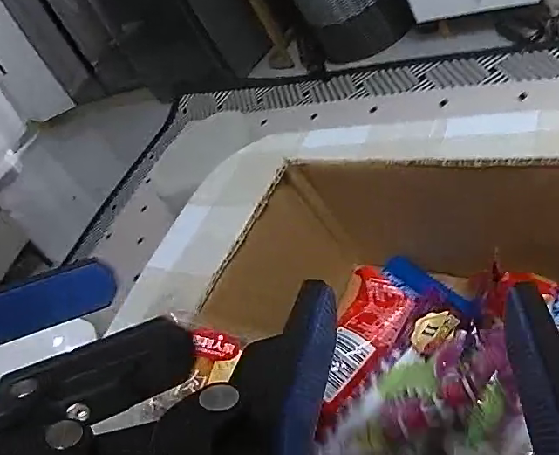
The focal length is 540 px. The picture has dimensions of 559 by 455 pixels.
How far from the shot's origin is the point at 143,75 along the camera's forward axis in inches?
96.34

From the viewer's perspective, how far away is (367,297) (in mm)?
248

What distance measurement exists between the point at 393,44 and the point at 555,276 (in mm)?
1609

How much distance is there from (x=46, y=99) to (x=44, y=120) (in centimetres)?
21.8

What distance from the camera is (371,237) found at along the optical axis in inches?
13.49

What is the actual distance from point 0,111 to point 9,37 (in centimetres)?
63.7

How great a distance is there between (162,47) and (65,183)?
866 millimetres

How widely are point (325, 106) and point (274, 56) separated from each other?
21.57 inches

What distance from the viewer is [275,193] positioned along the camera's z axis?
0.318 m

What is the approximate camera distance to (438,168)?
25.6cm

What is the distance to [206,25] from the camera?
1952 millimetres

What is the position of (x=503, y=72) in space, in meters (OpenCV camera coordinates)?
(0.588, -0.411, 1.295)

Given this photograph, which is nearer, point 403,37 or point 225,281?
point 225,281

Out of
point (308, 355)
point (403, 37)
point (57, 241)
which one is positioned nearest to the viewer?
point (308, 355)

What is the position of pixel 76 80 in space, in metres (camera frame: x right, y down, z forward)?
(-1.197, -0.777, 2.835)

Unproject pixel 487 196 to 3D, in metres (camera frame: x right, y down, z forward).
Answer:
(0.102, -0.014, 0.250)

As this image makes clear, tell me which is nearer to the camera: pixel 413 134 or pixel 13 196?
pixel 413 134

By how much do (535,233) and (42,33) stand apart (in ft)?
9.763

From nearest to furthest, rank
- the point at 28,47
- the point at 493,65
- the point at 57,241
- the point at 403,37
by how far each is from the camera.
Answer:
the point at 493,65 < the point at 403,37 < the point at 57,241 < the point at 28,47

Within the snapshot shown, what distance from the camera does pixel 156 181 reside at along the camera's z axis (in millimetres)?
1957

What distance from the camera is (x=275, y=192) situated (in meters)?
0.318

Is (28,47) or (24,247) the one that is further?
(28,47)

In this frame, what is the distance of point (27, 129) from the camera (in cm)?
346.6
